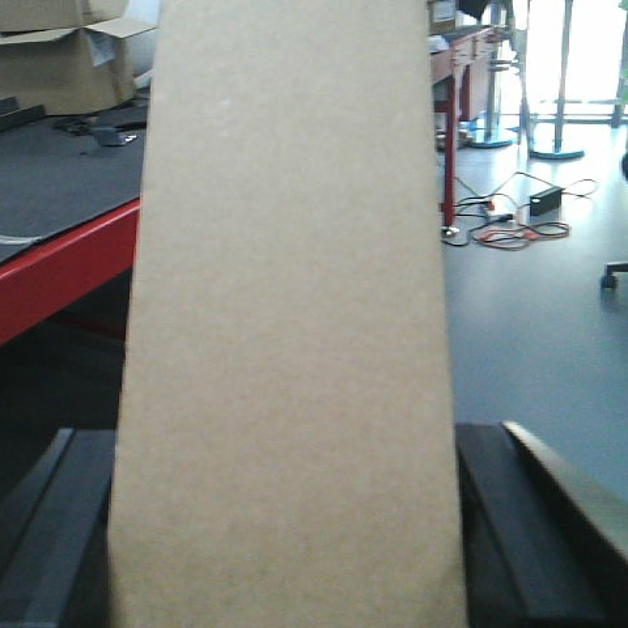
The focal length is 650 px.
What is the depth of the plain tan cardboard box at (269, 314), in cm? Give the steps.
True size ≈ 4.4 cm
Edges: (130, 314), (445, 314)
Apparent size = 445 - 130 = 315 px
Depth = focal length · true size / apparent size = 650 · 4.4 / 315 = 9.1 cm
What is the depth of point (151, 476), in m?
0.084
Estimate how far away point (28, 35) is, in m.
1.845
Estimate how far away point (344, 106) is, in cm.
9.7
